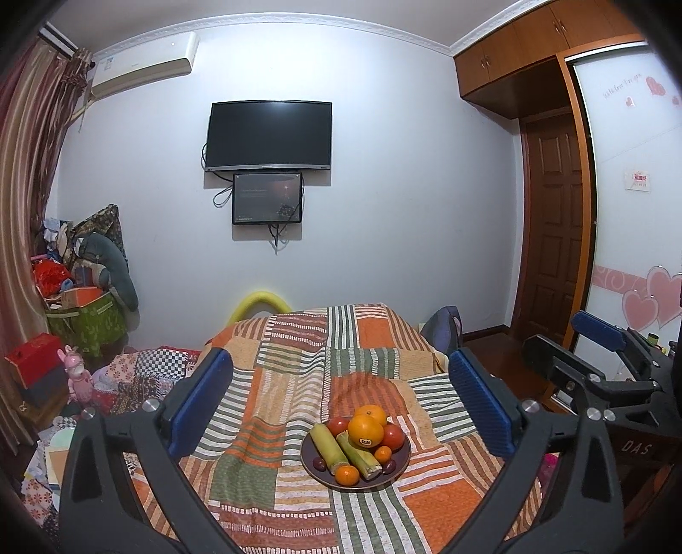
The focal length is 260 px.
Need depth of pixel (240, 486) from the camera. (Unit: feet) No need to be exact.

Approximately 1 ft

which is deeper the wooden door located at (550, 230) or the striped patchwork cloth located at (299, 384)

The wooden door

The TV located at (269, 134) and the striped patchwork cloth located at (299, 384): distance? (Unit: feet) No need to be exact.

Approximately 4 ft

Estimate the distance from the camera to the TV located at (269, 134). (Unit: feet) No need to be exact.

Approximately 4 ft

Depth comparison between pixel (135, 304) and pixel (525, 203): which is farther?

Pixel (525, 203)

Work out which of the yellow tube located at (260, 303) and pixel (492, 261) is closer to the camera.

The yellow tube located at (260, 303)

